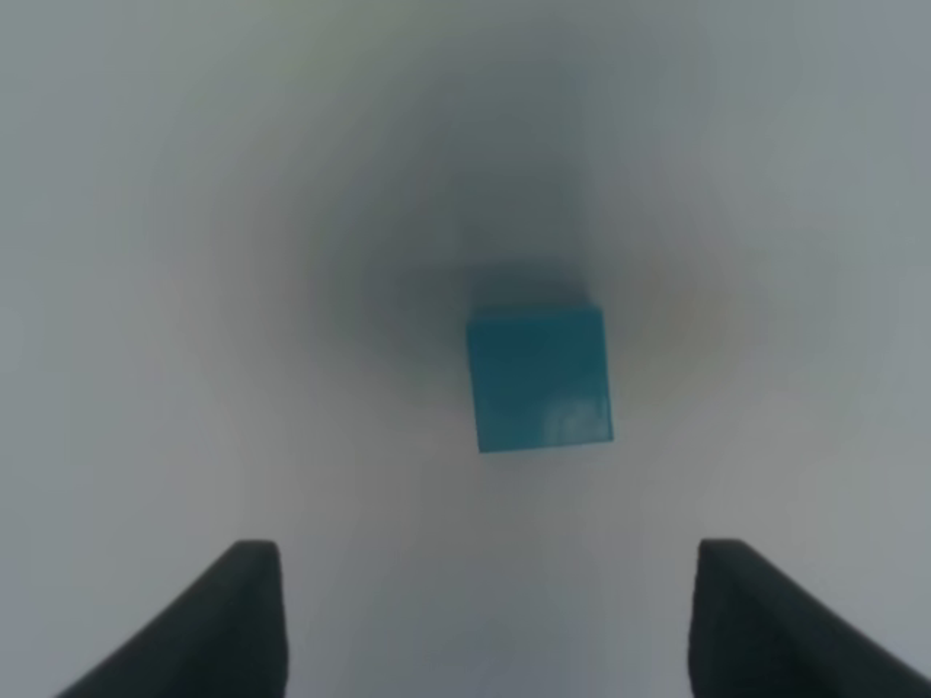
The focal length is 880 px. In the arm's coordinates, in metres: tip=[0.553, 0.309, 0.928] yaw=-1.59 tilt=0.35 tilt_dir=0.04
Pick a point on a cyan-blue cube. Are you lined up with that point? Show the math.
Cyan-blue cube: at (538, 359)
Where the gripper would land: (494, 441)
Offset right in the picture ≈ 0.013 m
Offset up in the picture ≈ 0.022 m
Picture right, in the arm's axes = (cos(yaw), sin(yaw)) = (cos(-1.59), sin(-1.59)) = (-0.019, -1.000)
Picture up, in the arm's axes = (-sin(yaw), cos(yaw)) = (1.000, -0.019)
Move = offset right · picture right + offset up · picture up = 0.013 · (-0.019, -1.000) + 0.022 · (1.000, -0.019) = (0.022, -0.013) m
New position = tip + move = (0.553, 0.309) + (0.022, -0.013) = (0.575, 0.296) m
Length of the move = √(0.022² + (-0.013)²) = 0.026 m
Lined up (within 0.02 m)? 0.026 ≥ 0.02, so no
